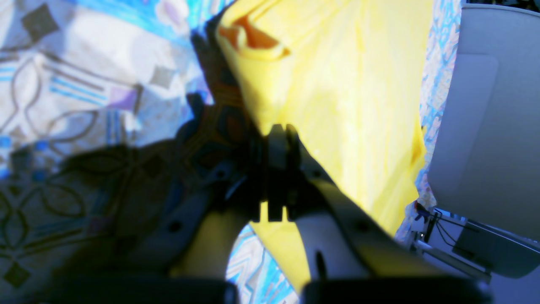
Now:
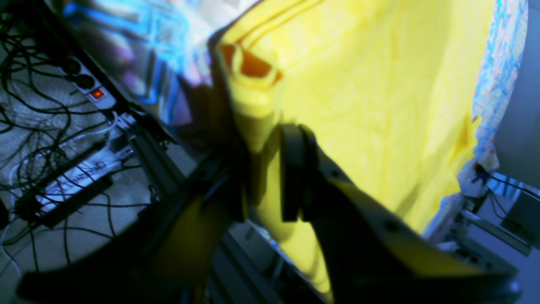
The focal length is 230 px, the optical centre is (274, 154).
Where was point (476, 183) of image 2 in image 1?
[419, 220]
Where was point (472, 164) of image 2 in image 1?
[412, 208]
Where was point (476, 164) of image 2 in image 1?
[416, 203]
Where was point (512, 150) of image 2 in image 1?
[444, 188]
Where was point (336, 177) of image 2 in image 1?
on the gripper
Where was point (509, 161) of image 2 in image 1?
[444, 197]
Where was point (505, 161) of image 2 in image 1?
[441, 197]
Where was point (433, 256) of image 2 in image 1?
on the gripper
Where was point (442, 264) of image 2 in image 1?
on the gripper
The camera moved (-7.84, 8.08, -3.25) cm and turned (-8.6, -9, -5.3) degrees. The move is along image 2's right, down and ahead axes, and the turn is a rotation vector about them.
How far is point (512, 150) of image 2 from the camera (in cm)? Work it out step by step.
In image 1: (444, 188)
Lens distortion: small
With the camera's turn undone = (444, 188) rotated by (8.6, 9, 5.3) degrees = (501, 175)
Disparity in y = 175 - 150 = 25 px
Pixels from centre = 175 - 154 = 21 px
Depth = (focal length × move down - pixels from centre × move ahead) / disparity = (230 × 8.08 - 21 × (-3.25)) / 25 = (1858.4 - (-68.25)) / 25 = 1926.65 / 25 = 77.1 cm
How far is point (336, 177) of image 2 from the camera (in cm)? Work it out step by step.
In image 1: it moves with the camera, so can't triangulate
Depth ≈ 8.5 cm
